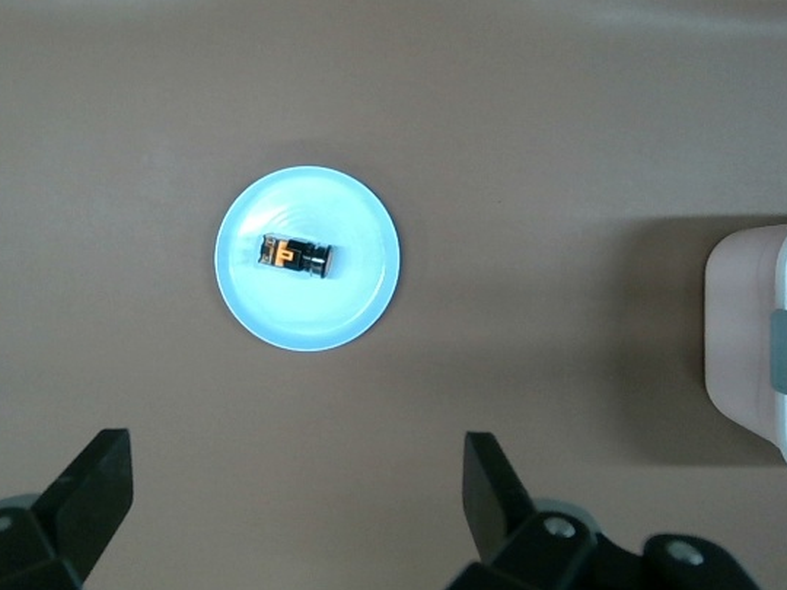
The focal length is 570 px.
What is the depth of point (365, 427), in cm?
58.6
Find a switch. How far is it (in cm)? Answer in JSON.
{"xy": [298, 257], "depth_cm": 54.5}
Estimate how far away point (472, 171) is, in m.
0.583
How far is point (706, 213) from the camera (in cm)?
57.8
